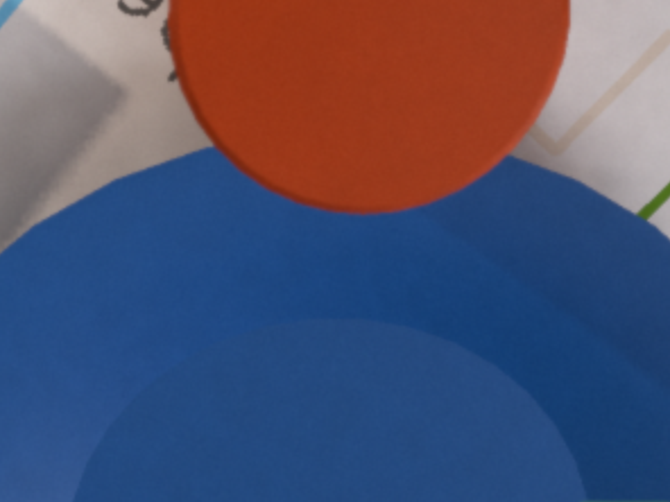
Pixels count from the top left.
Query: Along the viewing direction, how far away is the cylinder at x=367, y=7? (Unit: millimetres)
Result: around 179 mm
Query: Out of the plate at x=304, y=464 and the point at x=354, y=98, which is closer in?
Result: the point at x=354, y=98
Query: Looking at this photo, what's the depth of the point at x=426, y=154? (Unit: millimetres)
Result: around 186 mm
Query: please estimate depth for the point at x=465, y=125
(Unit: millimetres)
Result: around 185 mm
